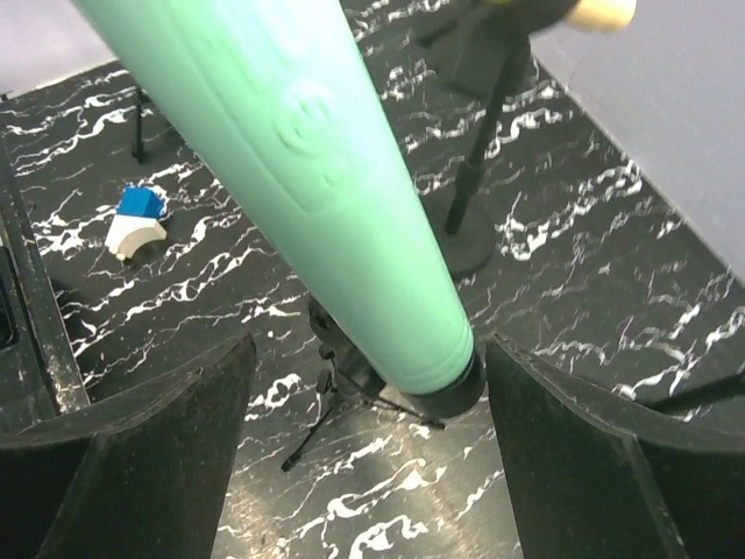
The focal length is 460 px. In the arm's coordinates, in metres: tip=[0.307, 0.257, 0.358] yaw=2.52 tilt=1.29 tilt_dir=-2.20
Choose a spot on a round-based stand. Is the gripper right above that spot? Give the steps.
Round-based stand: at (467, 250)
Where the gripper would land: (368, 344)
Gap right in the image ≈ 0.116 m
Gap up in the image ≈ 0.207 m
Image right, in the arm's axes = (cos(yaw), sin(yaw)) = (cos(2.52), sin(2.52)) = (-0.813, 0.582)
Image up, in the arm's axes = (-sin(yaw), cos(yaw)) = (-0.582, -0.813)
Move = gap right · image right + gap up · image up = 0.116 · (-0.813, 0.582) + 0.207 · (-0.582, -0.813) = (-0.215, -0.101) m
Target = tip + move = (0.307, 0.257) + (-0.215, -0.101) = (0.092, 0.156) m
Length of the move = √((-0.215)² + (-0.101)²) = 0.238 m
Lined up (within 0.02 m)? 0.238 ≥ 0.02, so no
